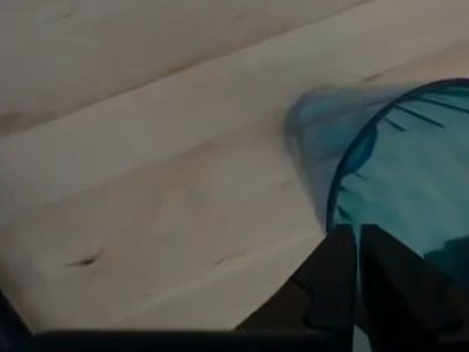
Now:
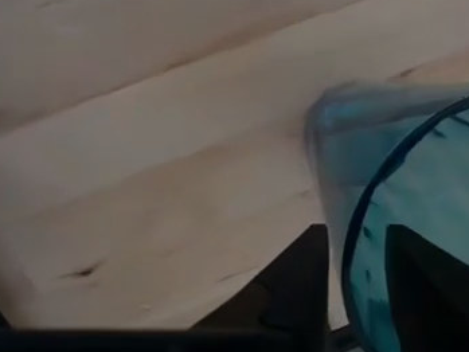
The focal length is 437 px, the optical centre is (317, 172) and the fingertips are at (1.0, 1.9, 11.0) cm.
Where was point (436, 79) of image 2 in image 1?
[393, 80]
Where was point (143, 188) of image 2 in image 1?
[142, 183]
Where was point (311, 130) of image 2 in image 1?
[292, 127]
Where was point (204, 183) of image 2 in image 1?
[198, 177]
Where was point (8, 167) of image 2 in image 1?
[19, 165]
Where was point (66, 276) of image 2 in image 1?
[70, 265]
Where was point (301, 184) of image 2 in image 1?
[284, 175]
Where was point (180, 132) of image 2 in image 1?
[176, 131]
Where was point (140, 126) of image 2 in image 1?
[139, 127]
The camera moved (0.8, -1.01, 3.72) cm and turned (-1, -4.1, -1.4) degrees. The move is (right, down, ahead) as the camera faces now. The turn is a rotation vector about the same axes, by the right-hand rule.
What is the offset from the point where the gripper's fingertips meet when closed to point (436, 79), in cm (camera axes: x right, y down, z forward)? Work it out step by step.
In image 1: (393, 80)
Lens distortion: small
Without the rotation = (393, 80) rotated by (1, 4.1, 1.4) degrees = (428, 73)
Parallax in x = 428 - 436 = -8 px, too small to triangulate
Estimated depth ~ 26.4 cm
Right of the camera = (x - centre x) * depth / focal length = (436 - 317) * 26.4 / 437 = 7.2 cm
Down from the camera = (y - centre y) * depth / focal length = (79 - 172) * 26.4 / 437 = -5.6 cm
Offset = (right, down, depth) - fingertips = (7.2, -5.6, 26.4) - (1.0, 1.9, 11.0) = (6.2, -7.5, 15.4) cm
Would the fingertips close on that exact spot? no
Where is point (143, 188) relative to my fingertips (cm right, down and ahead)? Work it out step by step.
In image 1: (142, 183)
Lens distortion: small
Without the rotation = (142, 183) rotated by (1, 4.1, 1.4) degrees = (177, 171)
Parallax in x = 177 - 143 = 34 px
Pixels from centre = 177 - 317 = -140 px
Depth = (focal length * move right - pixels from centre * move ahead) / parallax = (437 * 0.8 - (-140) * 3.72) / 34 = (349.6 - (-520.8)) / 34 = 870.4 / 34 = 25.6 cm
Right of the camera = (x - centre x) * depth / focal length = (143 - 317) * 25.6 / 437 = -10.2 cm
Down from the camera = (y - centre y) * depth / focal length = (188 - 172) * 25.6 / 437 = 0.9 cm
Offset = (right, down, depth) - fingertips = (-10.2, 0.9, 25.6) - (1.0, 1.9, 11.0) = (-11.2, -1.0, 14.6) cm
Would the fingertips close on that exact spot? no
